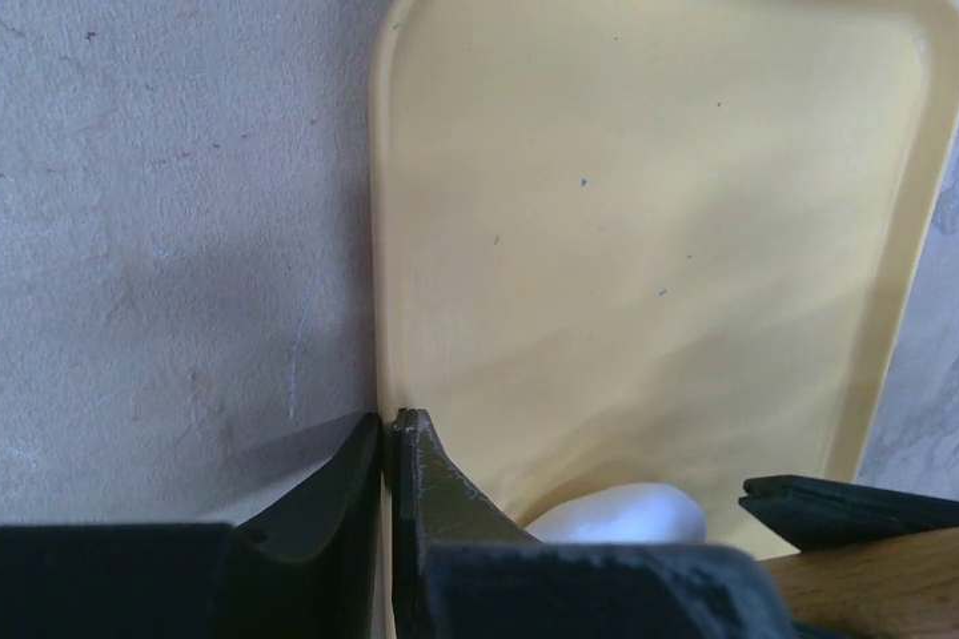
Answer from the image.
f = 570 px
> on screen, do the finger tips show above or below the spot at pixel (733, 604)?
above
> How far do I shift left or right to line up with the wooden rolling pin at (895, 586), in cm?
10.6 cm right
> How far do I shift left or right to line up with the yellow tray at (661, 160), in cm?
7.6 cm right
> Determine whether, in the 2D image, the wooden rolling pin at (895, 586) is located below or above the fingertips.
below
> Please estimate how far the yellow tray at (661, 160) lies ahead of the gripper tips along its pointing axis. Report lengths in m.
roughly 0.064 m
